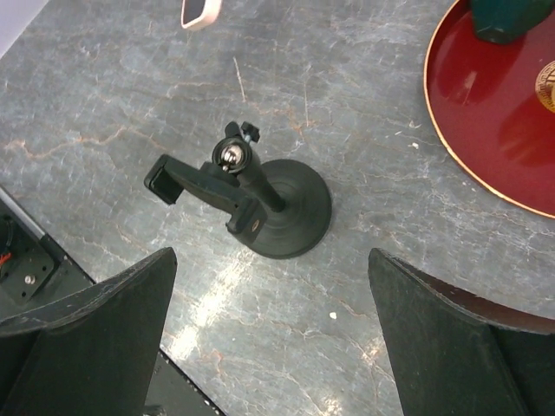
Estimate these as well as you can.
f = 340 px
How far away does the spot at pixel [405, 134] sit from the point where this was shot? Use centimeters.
37.5 cm
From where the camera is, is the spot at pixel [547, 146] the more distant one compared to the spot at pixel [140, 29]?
no
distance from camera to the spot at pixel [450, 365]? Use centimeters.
8.0 cm
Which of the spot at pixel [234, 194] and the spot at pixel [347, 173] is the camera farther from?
the spot at pixel [347, 173]
